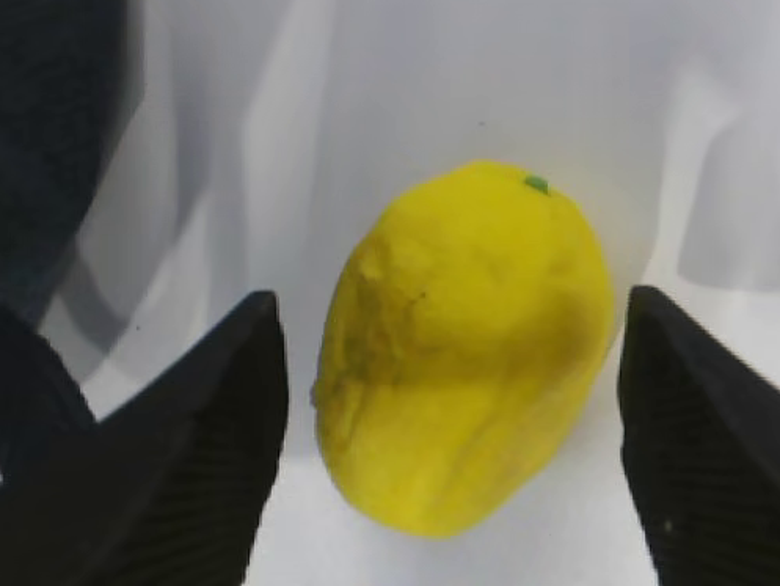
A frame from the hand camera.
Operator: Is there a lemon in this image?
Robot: Yes
